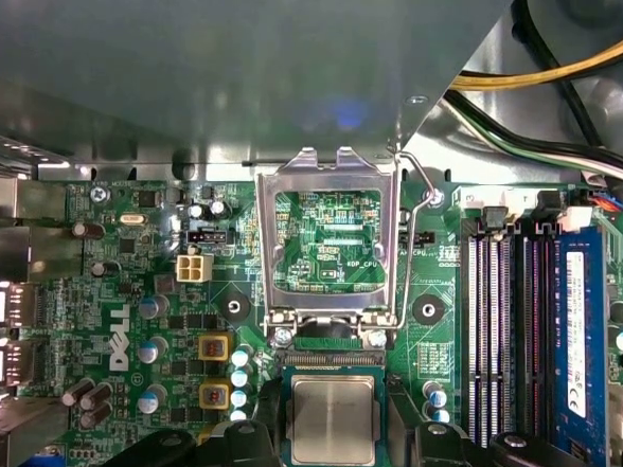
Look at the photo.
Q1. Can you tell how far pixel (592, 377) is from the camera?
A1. 13.0 centimeters from the camera.

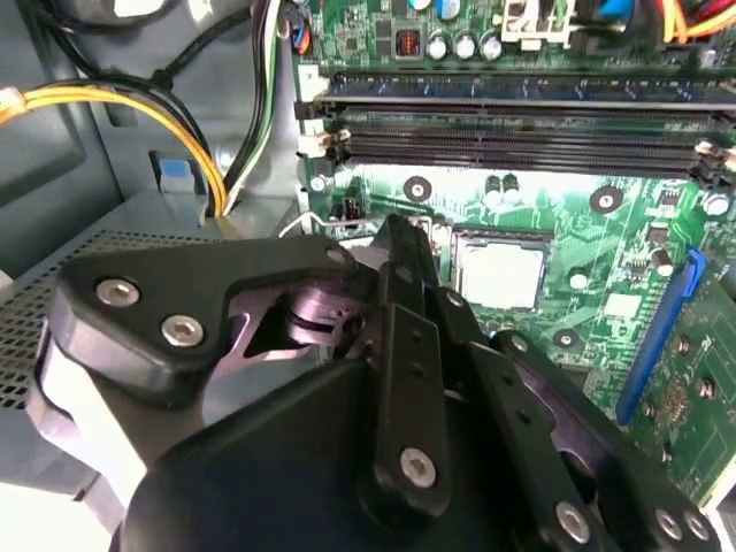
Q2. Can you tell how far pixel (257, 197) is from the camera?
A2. 22.2 centimeters from the camera.

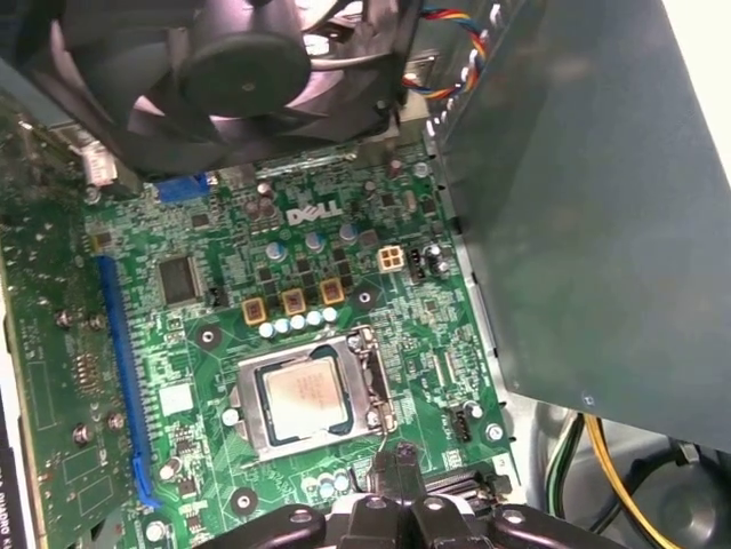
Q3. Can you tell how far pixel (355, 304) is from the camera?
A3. 21.7 centimeters from the camera.

